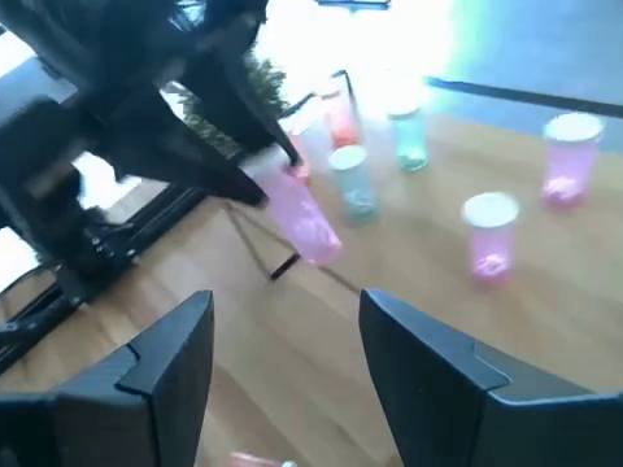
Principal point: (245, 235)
[request] Output the position of the pink bottle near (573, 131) minus the position of the fingertips, along camera axes x forward, y right, z up, in mm.
[reply] (144, 183, 80)
